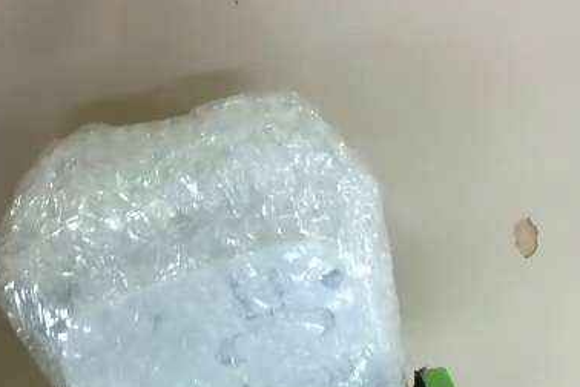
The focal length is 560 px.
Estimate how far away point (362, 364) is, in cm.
11.9
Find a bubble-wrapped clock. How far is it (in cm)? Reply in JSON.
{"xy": [223, 341], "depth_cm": 11.3}
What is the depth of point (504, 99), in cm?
14.8
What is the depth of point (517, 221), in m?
0.17
